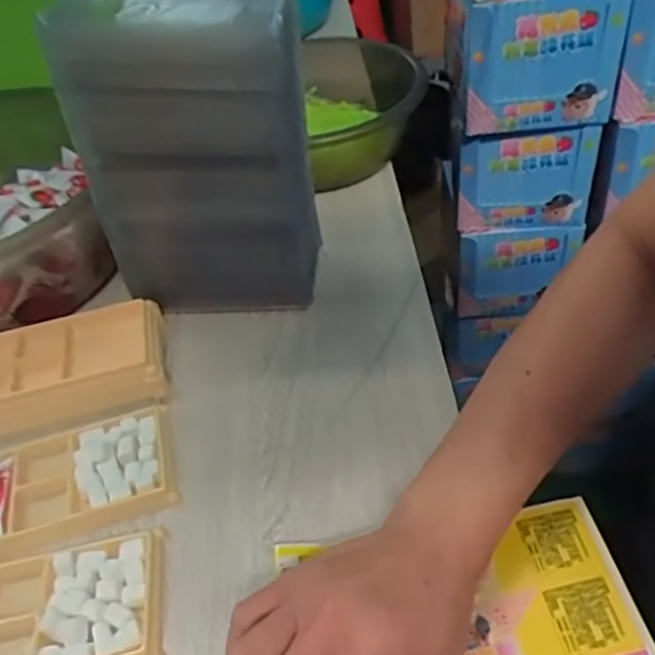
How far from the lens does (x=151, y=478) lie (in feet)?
1.40

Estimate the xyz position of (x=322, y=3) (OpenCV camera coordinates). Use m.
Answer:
(-0.007, -0.463, 0.948)

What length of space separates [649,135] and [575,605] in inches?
20.19

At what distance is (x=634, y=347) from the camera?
36.2 cm

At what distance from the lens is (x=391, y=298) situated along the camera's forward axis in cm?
54.7

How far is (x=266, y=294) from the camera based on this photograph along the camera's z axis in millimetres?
518

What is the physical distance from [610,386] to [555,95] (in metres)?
0.40

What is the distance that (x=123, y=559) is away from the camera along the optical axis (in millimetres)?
391

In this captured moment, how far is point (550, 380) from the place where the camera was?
1.186 feet

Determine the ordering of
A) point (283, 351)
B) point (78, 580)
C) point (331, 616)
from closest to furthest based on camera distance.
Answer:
point (331, 616) → point (78, 580) → point (283, 351)

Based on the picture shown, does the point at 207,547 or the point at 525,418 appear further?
the point at 207,547

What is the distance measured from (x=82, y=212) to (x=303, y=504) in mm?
272

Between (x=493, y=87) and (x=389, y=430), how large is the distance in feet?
1.25

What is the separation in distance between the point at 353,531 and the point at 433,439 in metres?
0.08

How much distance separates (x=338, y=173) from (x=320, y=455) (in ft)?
0.95

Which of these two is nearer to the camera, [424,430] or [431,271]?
[424,430]

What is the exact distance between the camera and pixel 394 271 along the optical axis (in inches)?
22.70

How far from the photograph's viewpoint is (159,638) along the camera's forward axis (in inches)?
14.05

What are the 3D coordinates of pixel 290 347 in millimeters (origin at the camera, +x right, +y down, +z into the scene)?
(-27, 15, 509)

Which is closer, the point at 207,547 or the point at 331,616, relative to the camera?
the point at 331,616

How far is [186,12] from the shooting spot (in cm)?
45.0

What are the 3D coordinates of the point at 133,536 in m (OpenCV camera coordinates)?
(-0.111, 0.120, 0.401)

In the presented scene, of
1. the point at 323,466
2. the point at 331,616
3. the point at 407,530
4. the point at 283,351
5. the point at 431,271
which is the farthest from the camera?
the point at 431,271
